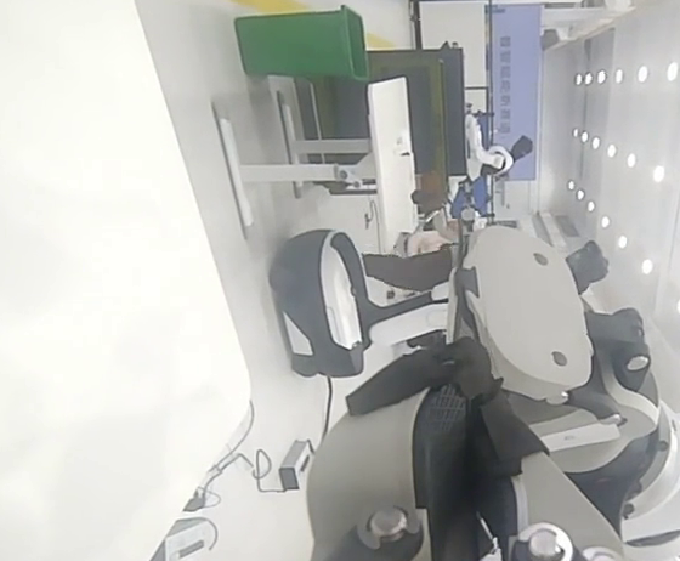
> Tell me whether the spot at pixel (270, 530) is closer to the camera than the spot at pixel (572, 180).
yes
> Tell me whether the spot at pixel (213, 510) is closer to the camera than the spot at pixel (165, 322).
no
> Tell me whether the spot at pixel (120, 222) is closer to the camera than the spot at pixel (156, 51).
yes
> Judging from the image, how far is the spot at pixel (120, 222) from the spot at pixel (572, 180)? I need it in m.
7.37 m
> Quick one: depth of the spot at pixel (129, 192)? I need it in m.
0.65 m
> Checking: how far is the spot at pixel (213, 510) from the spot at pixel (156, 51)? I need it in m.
1.50 m
